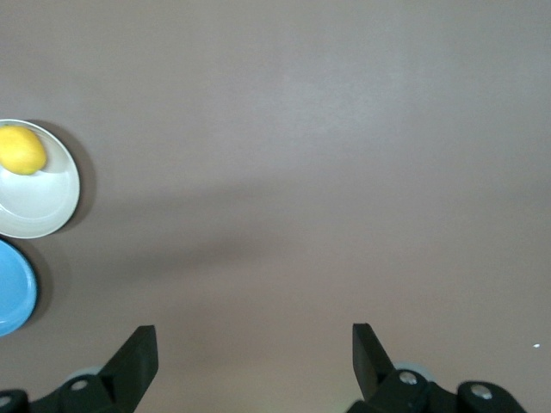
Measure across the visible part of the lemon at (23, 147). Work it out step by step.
Actual size: about 7.4 cm
Edges: (23, 126), (23, 175)
Apparent size = 175 - 126 = 49 px
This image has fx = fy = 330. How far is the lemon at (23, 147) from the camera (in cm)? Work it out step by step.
Depth = focal length * actual size / apparent size = 330 * 7.4 / 49 = 49.8 cm
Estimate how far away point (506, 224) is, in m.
0.587
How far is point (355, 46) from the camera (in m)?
0.532
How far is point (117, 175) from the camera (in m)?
0.568
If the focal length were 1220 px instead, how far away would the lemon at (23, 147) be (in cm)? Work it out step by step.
Depth = focal length * actual size / apparent size = 1220 * 7.4 / 49 = 184.2 cm
